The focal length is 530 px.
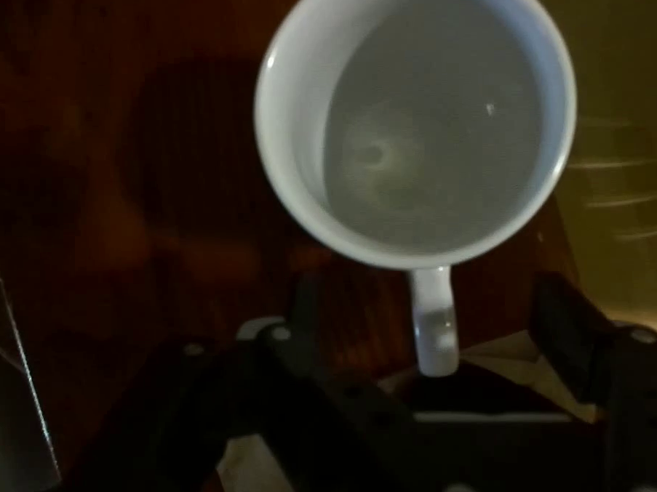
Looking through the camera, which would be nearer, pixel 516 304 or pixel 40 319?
pixel 516 304

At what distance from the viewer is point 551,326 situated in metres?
0.150

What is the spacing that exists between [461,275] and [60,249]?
0.651 feet

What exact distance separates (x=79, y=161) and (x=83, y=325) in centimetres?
8.3

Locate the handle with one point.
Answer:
(436, 332)

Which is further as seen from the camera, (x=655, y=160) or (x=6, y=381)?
(x=6, y=381)

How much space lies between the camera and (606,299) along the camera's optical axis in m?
0.380

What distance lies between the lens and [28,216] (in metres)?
0.272

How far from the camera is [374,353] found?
0.807 ft

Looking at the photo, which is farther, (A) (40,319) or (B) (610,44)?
(B) (610,44)

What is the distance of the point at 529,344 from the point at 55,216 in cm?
23.6

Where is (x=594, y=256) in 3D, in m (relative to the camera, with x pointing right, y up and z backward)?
(0.188, -0.007, -0.381)

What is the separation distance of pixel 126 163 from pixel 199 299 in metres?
0.077

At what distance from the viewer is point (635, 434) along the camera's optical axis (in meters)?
0.083

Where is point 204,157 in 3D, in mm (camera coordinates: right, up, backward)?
(-61, 44, -261)

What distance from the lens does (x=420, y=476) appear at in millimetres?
72

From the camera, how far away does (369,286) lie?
0.247m

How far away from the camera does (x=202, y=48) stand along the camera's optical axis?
25.9 centimetres
